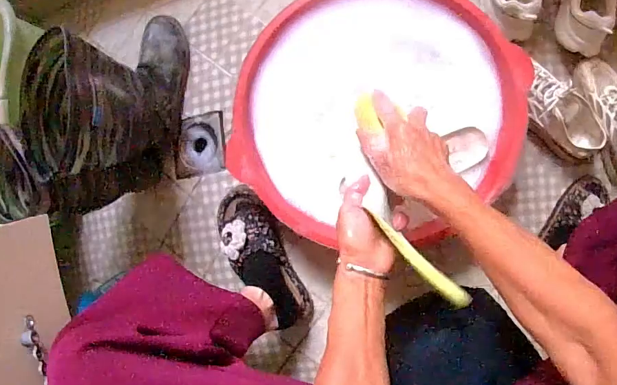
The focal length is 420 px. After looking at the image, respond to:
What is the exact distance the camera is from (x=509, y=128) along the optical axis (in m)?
0.535

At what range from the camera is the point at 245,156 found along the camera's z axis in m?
0.601

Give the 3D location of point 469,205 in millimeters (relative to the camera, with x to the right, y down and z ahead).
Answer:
(144, 10, 359)

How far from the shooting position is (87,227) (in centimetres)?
81.1

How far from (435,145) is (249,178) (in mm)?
274

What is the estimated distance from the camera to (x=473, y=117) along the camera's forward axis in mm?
572

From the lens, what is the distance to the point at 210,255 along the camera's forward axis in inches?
29.95

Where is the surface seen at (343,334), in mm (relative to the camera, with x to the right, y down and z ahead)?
(29, 132, 376)

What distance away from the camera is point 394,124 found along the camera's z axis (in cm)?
43.5

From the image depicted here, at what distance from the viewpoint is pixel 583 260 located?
0.463m

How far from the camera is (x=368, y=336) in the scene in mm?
380

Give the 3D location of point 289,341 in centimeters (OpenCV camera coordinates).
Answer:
(-4.4, 27.2, 75.5)

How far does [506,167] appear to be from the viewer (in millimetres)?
533
